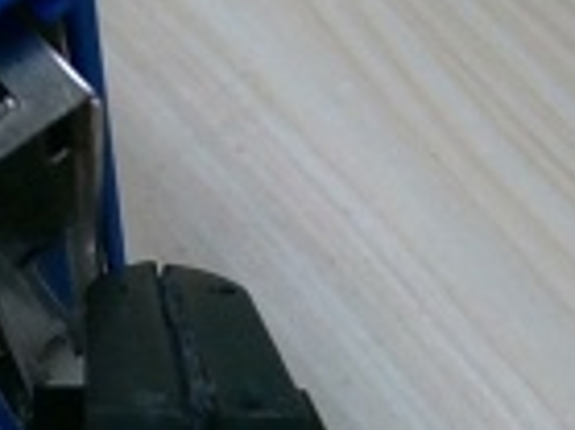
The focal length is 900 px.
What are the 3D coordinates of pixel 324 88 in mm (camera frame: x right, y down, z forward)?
(7, -30, 227)

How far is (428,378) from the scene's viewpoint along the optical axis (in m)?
0.198

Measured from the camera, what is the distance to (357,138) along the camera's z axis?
222mm

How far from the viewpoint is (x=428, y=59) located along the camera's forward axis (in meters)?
0.235

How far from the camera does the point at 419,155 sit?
0.223 metres

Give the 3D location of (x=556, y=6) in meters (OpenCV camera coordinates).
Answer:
(0.064, -0.051, 0.249)

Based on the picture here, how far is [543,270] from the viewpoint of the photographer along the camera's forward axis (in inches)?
8.41

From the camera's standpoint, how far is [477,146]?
22.6cm

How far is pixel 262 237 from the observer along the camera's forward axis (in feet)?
0.678

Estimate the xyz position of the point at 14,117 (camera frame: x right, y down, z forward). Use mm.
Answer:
(-29, -10, 92)

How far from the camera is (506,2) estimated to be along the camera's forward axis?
0.247 m

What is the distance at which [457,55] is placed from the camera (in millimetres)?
237
